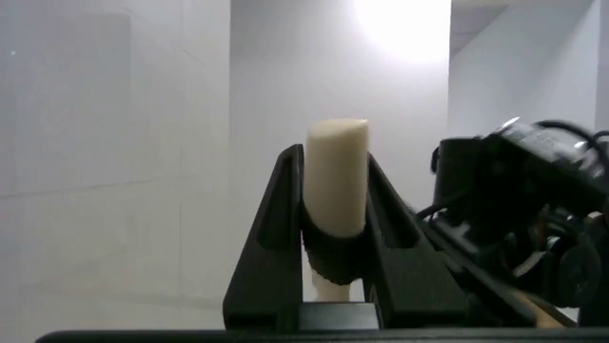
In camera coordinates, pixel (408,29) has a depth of 0.960 metres.
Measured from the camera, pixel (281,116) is 1.018 metres away.
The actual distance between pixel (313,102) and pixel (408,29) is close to 0.376 metres.
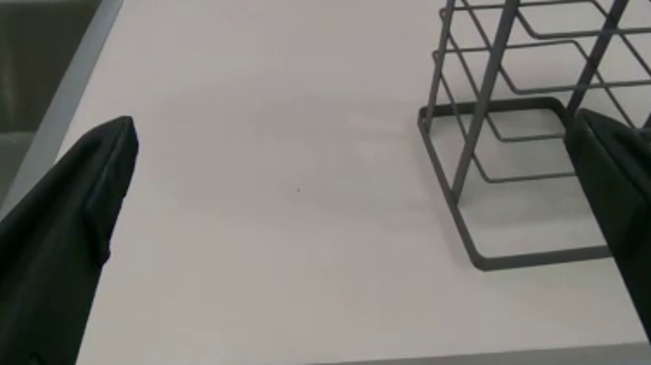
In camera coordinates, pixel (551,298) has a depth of 0.323 metres.
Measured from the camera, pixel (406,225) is 0.361 metres away.
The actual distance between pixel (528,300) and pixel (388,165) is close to 0.133 metres.
